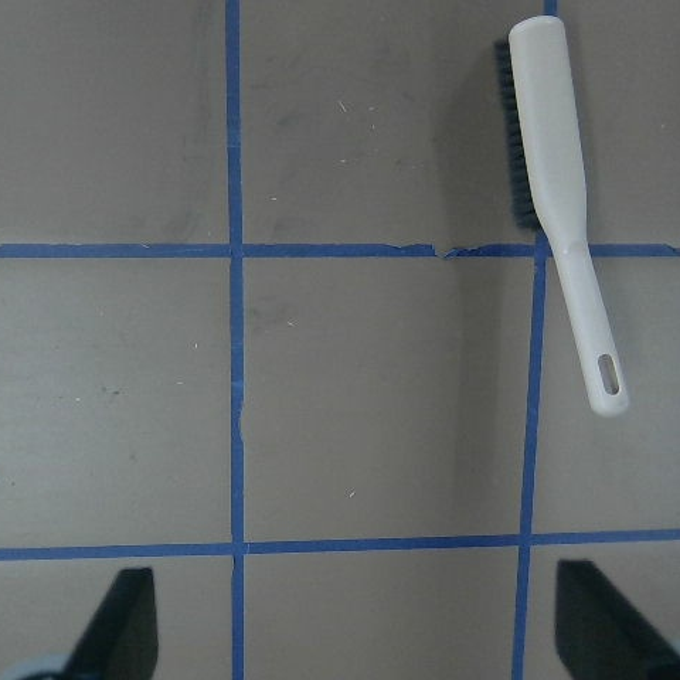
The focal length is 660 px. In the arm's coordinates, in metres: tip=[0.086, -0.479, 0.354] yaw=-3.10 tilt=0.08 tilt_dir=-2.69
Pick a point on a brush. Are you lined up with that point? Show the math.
Brush: pixel (533, 60)
Spot straight below the gripper: (288, 383)
Error right in the picture: about 0.170 m
Error up in the picture: about 0.225 m
Picture right, in the arm's axes = (cos(yaw), sin(yaw)) = (cos(-3.10), sin(-3.10)) = (-0.999, -0.042)
Picture up, in the arm's axes = (-sin(yaw), cos(yaw)) = (0.042, -0.999)
Move = error right * picture right + error up * picture up = 0.170 * (-0.999, -0.042) + 0.225 * (0.042, -0.999) = (-0.160, -0.232) m
Goal = tip + move = (0.086, -0.479) + (-0.160, -0.232) = (-0.074, -0.711) m
Distance to move = sqrt((-0.160)^2 + (-0.232)^2) = 0.282 m
Lined up (within 0.02 m)? 0.282 >= 0.02, so no
